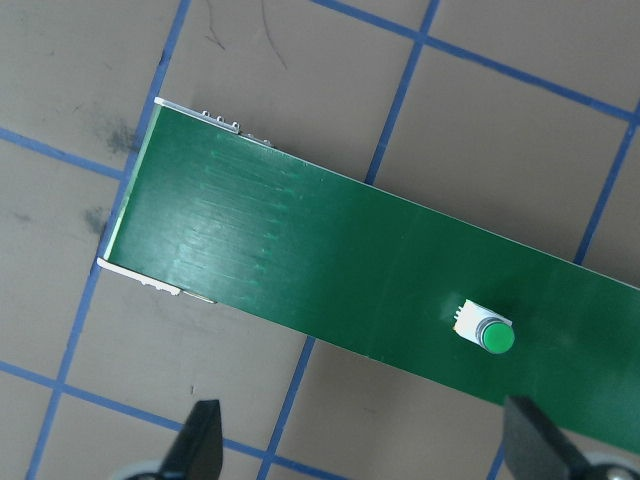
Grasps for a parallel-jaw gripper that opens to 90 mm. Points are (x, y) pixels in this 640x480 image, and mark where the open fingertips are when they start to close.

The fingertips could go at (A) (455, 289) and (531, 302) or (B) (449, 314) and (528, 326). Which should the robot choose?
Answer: B

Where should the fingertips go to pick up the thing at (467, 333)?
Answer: [[465, 350], [503, 301]]

